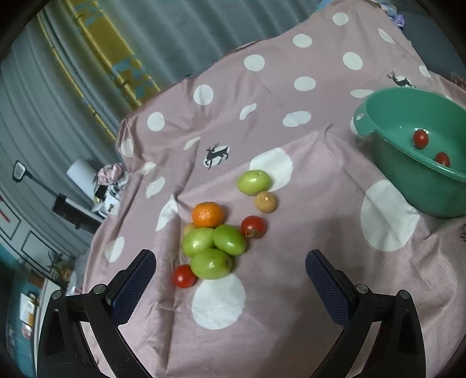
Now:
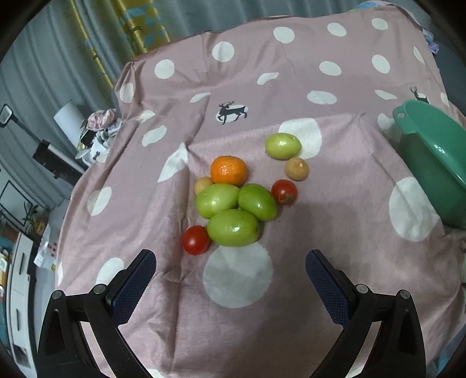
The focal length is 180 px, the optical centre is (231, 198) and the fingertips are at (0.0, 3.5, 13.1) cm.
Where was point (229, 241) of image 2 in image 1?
[208, 275]
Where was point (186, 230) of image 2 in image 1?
[176, 268]
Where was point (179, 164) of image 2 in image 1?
[171, 214]
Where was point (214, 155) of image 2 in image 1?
[197, 202]
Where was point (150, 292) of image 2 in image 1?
[149, 317]
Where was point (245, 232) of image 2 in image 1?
[217, 267]
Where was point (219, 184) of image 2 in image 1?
[200, 228]
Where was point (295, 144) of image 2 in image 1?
[262, 179]
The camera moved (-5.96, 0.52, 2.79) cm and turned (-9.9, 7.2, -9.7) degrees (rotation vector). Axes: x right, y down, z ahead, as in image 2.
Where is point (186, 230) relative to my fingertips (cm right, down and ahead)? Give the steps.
Same point in image 1: (176, 268)
Lens distortion: too large to triangulate
Depth by eye ≈ 19.1 cm
Right of the camera ≈ -4.9 cm
Down from the camera ≈ 3.5 cm
Offset = (right, down, depth) − fingertips = (-4.9, 3.5, 19.1) − (0.0, 3.5, 13.1) = (-4.9, 0.0, 6.0) cm
Would the fingertips close on that exact spot? no
